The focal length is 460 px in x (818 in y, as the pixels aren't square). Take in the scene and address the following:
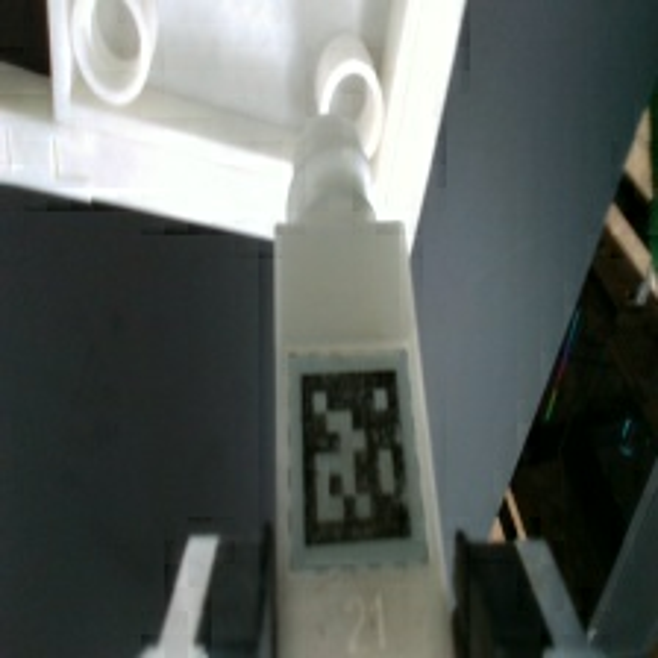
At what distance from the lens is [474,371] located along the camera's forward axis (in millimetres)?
346

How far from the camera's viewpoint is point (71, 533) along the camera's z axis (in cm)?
34.4

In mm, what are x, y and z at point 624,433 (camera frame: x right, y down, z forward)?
(773, 164, 1239)

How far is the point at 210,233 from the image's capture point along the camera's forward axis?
27.8 centimetres

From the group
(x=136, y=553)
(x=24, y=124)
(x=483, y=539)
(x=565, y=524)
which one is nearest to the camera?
(x=24, y=124)

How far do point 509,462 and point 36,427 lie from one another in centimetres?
35.2

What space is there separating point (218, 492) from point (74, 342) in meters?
0.12

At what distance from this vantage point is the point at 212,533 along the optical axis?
36.5 cm

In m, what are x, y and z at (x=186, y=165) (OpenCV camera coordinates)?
(-0.073, -0.044, 0.231)

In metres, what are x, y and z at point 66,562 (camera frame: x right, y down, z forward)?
(-0.203, 0.102, 0.353)

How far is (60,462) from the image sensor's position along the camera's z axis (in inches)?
12.58

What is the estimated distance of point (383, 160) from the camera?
0.803 feet

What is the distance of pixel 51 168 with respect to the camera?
0.724 feet

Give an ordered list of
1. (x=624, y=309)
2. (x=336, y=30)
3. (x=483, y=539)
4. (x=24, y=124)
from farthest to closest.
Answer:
(x=624, y=309) → (x=483, y=539) → (x=336, y=30) → (x=24, y=124)

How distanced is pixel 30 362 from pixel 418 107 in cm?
24.9

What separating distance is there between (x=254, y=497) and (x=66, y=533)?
13.7 cm

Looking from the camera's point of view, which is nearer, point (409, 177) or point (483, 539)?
point (409, 177)

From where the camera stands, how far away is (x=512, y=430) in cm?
37.4

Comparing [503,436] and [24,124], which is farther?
[503,436]

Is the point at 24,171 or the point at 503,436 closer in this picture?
the point at 24,171

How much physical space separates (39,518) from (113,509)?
5.0 cm

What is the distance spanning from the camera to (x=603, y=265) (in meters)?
1.15

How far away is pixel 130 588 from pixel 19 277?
172 millimetres
